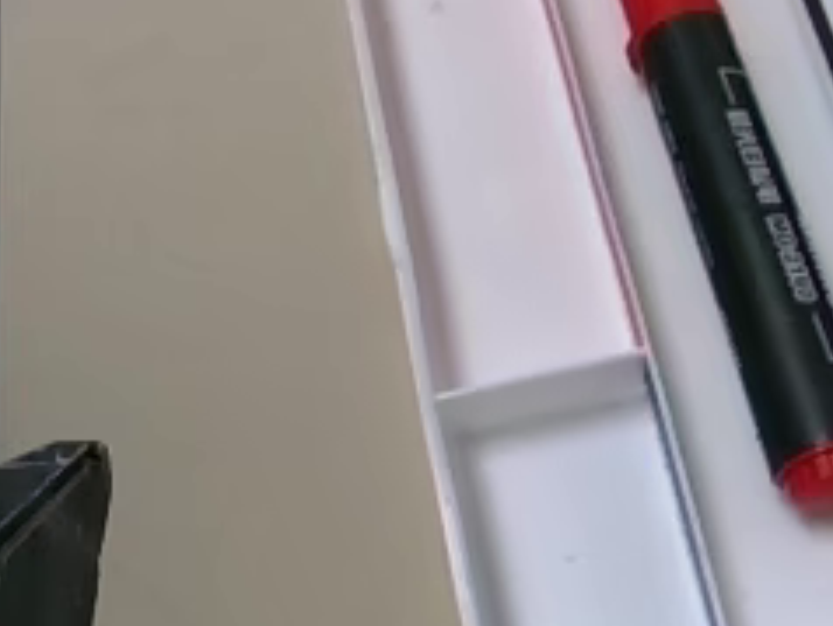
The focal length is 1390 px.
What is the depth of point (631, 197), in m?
0.249
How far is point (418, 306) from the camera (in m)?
0.248
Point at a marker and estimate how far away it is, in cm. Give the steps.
Pixel: (796, 361)
Endpoints: (693, 227), (788, 191)
Apparent size = √((788 - 693)² + (227 - 191)²) = 102 px
Actual size ≈ 1.7 cm
Depth = focal length × actual size / apparent size = 1390 × 1.7 / 102 = 23.2 cm
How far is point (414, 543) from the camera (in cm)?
23.3
